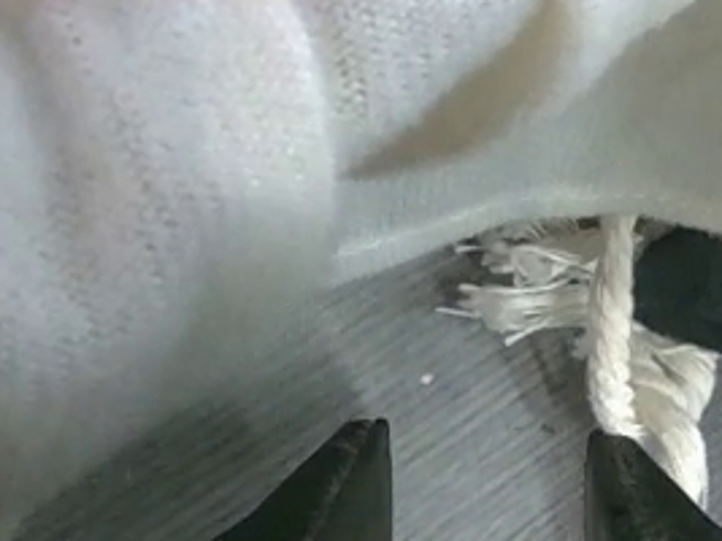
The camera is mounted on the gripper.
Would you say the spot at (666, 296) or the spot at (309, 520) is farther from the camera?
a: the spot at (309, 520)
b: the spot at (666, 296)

b

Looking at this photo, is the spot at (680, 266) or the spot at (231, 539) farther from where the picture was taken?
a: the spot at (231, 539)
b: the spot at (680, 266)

b

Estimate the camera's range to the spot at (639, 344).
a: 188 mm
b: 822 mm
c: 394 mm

a

